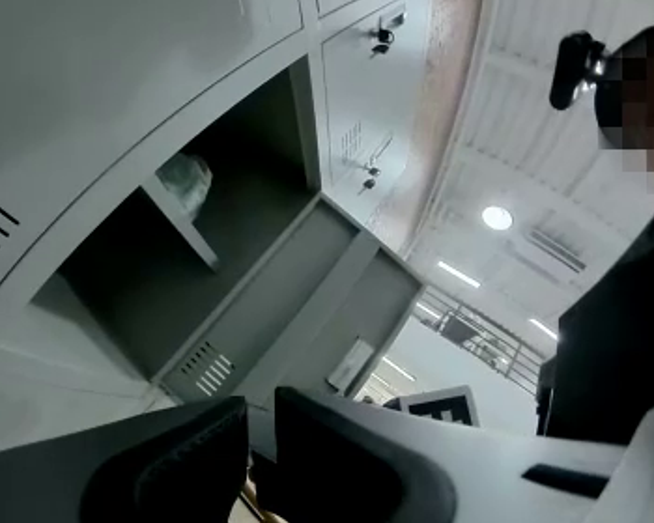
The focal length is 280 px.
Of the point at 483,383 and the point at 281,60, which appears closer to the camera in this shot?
the point at 281,60

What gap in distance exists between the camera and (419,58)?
1.894 ft

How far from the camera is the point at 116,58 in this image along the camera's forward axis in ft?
0.42

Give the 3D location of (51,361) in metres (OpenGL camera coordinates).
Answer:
(-0.261, -0.101, -0.183)

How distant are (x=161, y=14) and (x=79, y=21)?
5.9 centimetres

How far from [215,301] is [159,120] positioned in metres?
0.29

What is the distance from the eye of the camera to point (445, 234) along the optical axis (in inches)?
216.84

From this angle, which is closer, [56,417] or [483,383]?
[56,417]

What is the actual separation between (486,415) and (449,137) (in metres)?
4.29

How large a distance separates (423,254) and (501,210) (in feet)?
6.02

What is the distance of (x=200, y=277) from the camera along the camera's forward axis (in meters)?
0.43

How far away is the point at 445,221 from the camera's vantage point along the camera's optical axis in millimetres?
5346

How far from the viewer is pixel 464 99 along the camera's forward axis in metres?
3.48

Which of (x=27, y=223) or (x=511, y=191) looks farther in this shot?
(x=511, y=191)

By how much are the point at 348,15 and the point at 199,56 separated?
241mm

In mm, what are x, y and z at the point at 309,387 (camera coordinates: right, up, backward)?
(-23, -200, -428)

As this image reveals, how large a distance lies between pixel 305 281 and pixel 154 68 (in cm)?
36.6

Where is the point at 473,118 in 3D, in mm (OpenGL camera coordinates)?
(2172, 2010, -3750)

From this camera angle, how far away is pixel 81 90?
11.9 centimetres

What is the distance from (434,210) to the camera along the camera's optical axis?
17.485 ft

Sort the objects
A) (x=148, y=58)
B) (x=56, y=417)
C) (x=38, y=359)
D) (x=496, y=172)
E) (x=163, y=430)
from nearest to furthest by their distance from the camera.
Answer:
1. (x=163, y=430)
2. (x=148, y=58)
3. (x=38, y=359)
4. (x=56, y=417)
5. (x=496, y=172)

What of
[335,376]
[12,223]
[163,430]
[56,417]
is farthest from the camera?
[335,376]

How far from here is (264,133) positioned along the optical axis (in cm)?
44.1
